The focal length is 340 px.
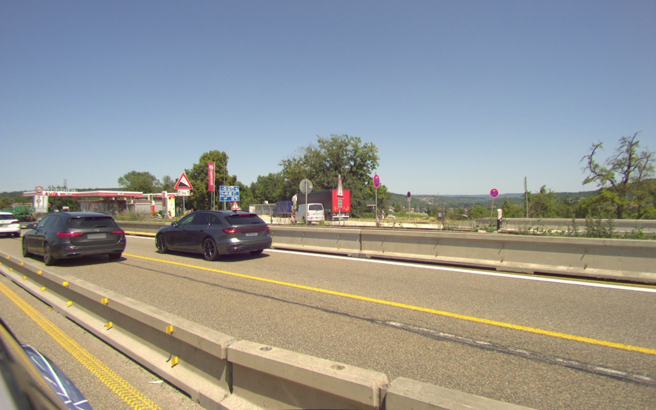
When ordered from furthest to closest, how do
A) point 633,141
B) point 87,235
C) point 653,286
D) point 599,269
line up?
point 633,141
point 87,235
point 599,269
point 653,286

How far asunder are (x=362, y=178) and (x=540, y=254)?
5493 cm

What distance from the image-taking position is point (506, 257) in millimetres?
7633

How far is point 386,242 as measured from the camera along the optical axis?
9.45 metres

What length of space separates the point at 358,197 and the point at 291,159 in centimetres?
2086

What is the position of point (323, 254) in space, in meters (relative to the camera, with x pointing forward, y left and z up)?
(10.87, -0.02, -1.57)

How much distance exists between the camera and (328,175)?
5563cm

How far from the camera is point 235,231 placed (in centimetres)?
920

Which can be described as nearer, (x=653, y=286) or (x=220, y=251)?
(x=653, y=286)

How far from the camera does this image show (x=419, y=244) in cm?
889

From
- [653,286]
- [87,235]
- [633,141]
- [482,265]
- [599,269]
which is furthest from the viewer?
[633,141]

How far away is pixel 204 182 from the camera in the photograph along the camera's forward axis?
5271cm

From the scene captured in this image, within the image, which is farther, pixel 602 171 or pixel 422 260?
pixel 602 171

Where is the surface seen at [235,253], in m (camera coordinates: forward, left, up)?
(9.17, 2.34, -1.31)

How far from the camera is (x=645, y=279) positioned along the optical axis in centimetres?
615

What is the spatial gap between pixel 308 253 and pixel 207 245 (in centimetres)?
320

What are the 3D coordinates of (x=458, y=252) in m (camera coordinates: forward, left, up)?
(8.28, -3.29, -1.14)

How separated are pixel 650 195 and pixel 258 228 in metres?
43.7

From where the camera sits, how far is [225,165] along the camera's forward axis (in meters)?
57.0

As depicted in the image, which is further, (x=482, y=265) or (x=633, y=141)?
(x=633, y=141)

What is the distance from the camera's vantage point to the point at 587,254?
22.2 ft

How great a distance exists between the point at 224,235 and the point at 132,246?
8.68ft

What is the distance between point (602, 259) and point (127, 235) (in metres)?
11.2
